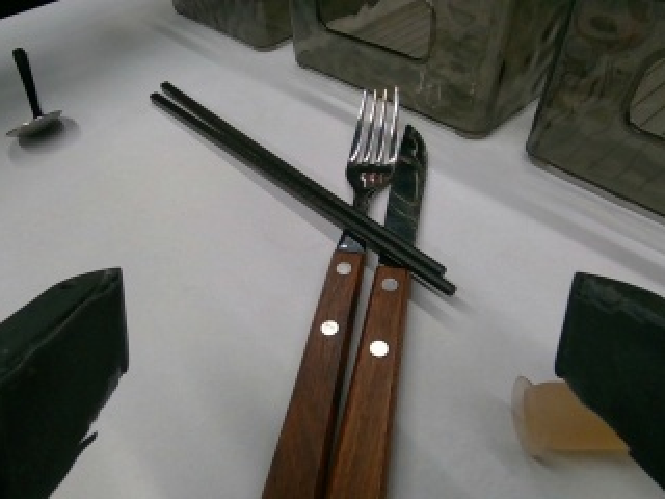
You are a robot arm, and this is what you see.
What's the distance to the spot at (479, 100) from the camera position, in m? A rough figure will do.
~0.22 m
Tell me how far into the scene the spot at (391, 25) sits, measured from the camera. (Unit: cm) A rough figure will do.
~33 cm
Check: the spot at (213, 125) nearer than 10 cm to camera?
No
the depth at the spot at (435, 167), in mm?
~222 mm
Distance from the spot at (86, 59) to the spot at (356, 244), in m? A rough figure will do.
~0.31 m
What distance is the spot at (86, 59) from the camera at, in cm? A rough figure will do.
~35 cm
